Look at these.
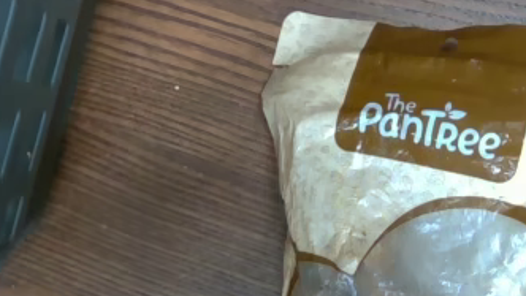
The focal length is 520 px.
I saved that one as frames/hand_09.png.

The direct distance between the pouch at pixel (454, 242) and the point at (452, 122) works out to 4.5 cm.
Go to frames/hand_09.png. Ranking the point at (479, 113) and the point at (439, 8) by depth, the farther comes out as the point at (439, 8).
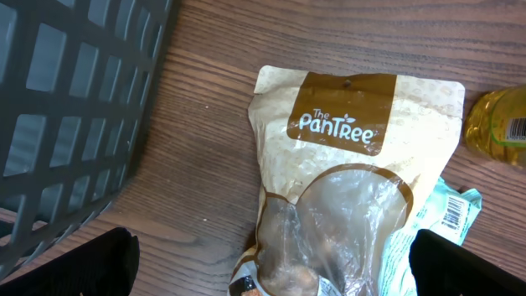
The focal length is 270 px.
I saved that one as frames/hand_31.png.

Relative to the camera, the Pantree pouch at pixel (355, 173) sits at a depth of 19.3 cm.
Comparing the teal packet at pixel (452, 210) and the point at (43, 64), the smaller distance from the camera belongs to the point at (43, 64).
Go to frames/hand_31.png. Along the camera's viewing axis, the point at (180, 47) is 25.0 cm out.
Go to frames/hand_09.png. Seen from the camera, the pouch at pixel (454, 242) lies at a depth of 18.7 cm.
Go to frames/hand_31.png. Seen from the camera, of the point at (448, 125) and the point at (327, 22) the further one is the point at (327, 22).
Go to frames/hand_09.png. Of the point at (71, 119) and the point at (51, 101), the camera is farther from the point at (71, 119).
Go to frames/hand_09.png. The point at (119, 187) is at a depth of 25.7 cm.
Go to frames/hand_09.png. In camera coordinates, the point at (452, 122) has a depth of 19.2 cm.
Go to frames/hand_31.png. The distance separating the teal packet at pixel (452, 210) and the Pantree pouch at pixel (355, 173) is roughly 9.4 cm.
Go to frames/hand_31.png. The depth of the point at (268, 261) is 21.3 cm.
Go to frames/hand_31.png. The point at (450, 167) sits 23.6 cm from the camera.
